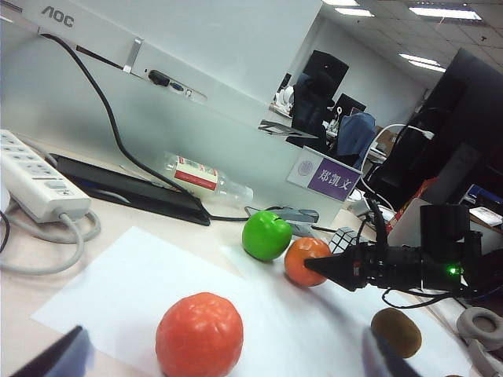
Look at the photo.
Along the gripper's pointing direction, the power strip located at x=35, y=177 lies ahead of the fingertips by 30.8 cm.
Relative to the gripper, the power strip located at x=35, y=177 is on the left.
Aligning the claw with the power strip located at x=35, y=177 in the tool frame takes 25.5 cm left and 11.2 cm down.
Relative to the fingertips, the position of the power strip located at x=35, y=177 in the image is higher.
